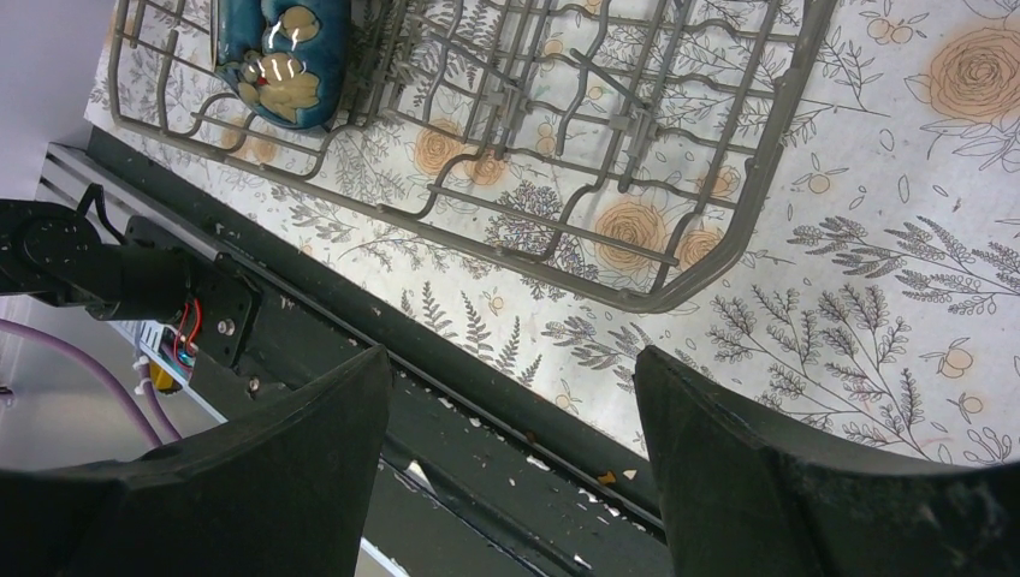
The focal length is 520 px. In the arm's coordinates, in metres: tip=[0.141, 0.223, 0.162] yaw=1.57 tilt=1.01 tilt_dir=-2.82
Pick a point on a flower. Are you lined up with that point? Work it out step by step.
Flower: at (976, 66)
Where the gripper would land if lowered straight down: (644, 342)
Gap right in the image: about 0.150 m
Gap up in the image: about 0.124 m
Image right, in the arm's axes = (cos(yaw), sin(yaw)) = (cos(1.57), sin(1.57)) = (0.001, 1.000)
Image up, in the arm's axes = (-sin(yaw), cos(yaw)) = (-1.000, 0.001)
Move = gap right * image right + gap up * image up = 0.150 * (0.001, 1.000) + 0.124 * (-1.000, 0.001) = (-0.124, 0.150) m
Goal = tip + move = (0.141, 0.223) + (-0.124, 0.150) = (0.017, 0.373) m
Length of the move = sqrt((-0.124)^2 + 0.150^2) = 0.195 m
Lined up (within 0.02 m)? 0.195 >= 0.02, so no
